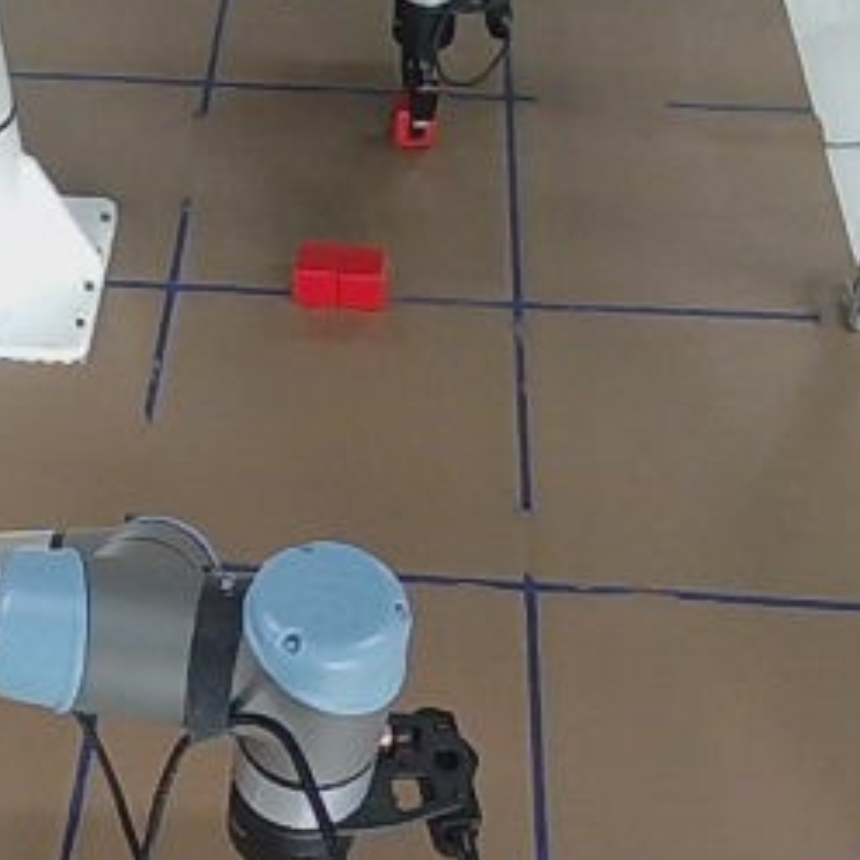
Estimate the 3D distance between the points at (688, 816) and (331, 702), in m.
0.63
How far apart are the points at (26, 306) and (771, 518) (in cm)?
83.3
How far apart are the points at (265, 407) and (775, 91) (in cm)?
89.0
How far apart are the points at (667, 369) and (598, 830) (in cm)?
57.2
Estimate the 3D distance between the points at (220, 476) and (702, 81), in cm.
94.2
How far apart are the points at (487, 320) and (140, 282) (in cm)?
40.2
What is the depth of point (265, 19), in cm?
179.3
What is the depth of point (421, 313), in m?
1.46
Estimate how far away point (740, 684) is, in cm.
117.7
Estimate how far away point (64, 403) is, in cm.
137.5
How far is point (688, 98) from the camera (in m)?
1.70
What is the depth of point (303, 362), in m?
1.41
